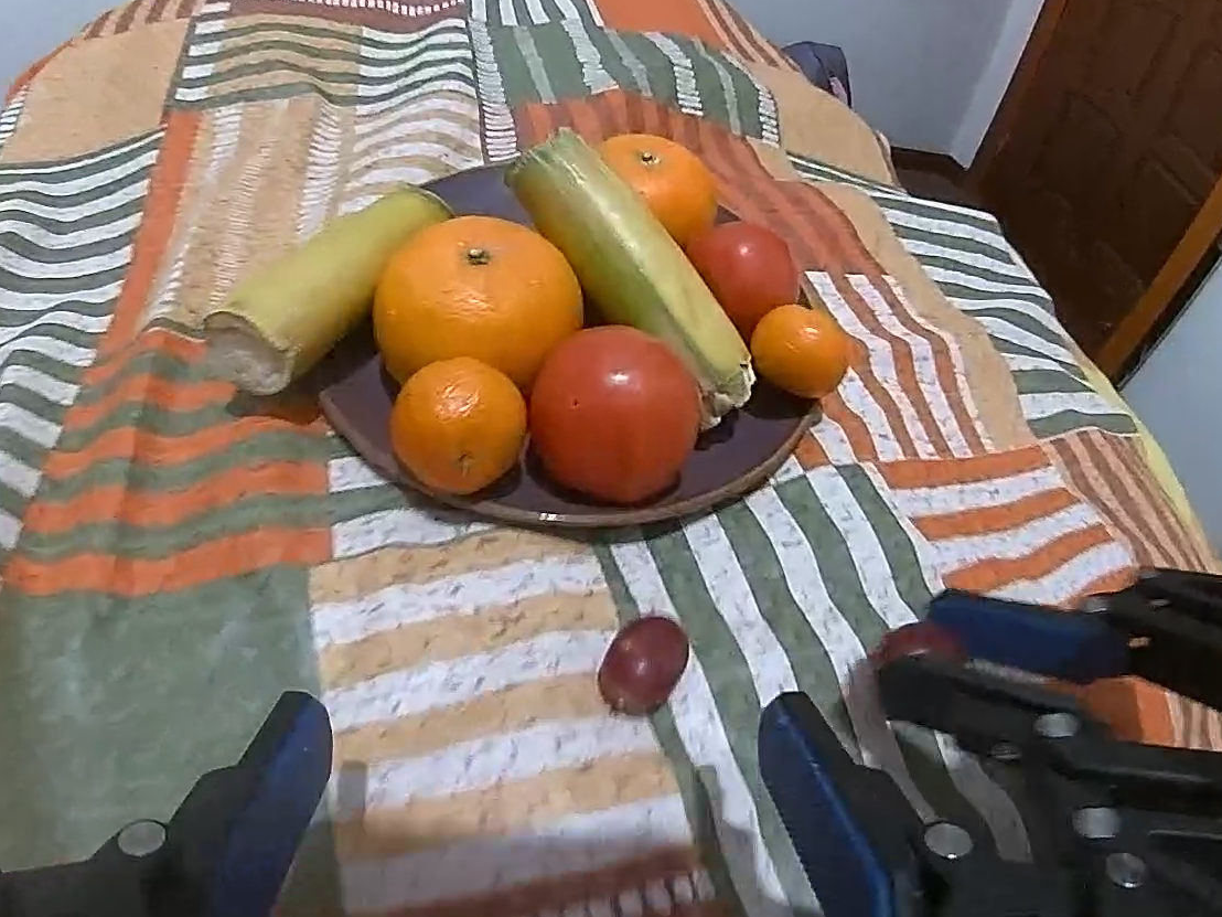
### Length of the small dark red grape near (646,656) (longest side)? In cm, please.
It measures roughly 2.7 centimetres.

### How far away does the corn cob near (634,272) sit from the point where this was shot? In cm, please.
It's roughly 20.3 centimetres from the lens.

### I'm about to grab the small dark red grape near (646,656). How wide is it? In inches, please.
Roughly 0.7 inches.

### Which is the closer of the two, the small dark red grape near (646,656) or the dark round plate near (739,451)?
The closer one is the small dark red grape.

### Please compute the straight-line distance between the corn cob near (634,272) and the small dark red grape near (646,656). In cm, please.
Around 11.9 centimetres.

